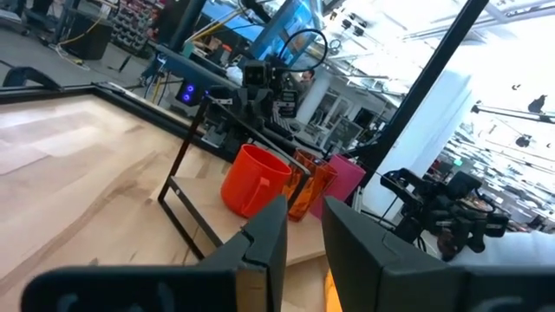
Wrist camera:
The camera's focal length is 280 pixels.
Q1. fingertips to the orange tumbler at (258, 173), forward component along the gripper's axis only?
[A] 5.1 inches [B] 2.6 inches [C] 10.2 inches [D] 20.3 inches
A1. C

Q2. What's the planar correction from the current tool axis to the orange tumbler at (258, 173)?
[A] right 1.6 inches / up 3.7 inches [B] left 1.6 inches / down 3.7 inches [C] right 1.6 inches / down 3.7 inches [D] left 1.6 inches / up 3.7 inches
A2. B

